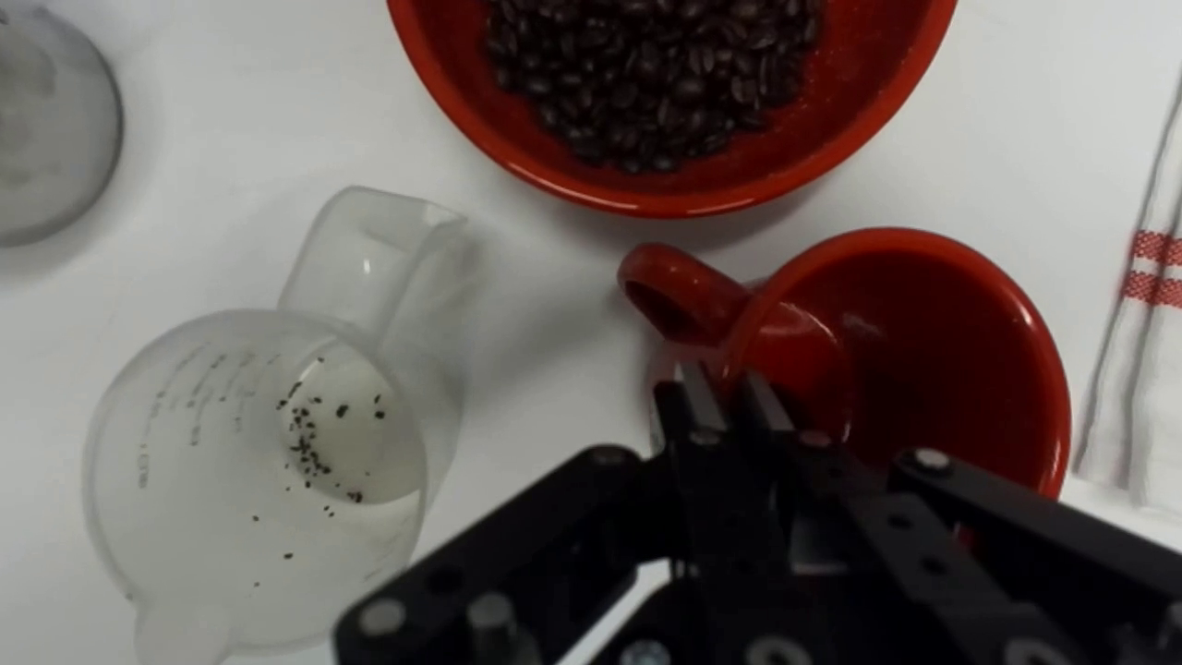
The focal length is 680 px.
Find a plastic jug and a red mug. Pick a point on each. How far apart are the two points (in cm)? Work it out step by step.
Plastic jug: at (277, 423), depth ≈ 24.1 cm
Red mug: at (892, 329), depth ≈ 20.5 cm
Difference in the image plane ≈ 20.6 cm
Depth difference = 24.1 − 20.5 = 3.6 cm
Total distance = √(difference in the image plane² + depth difference²) = √(20.6² + 3.6²) = 20.9 cm
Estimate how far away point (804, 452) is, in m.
0.127
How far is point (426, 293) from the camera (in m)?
0.243
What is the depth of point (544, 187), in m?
0.185
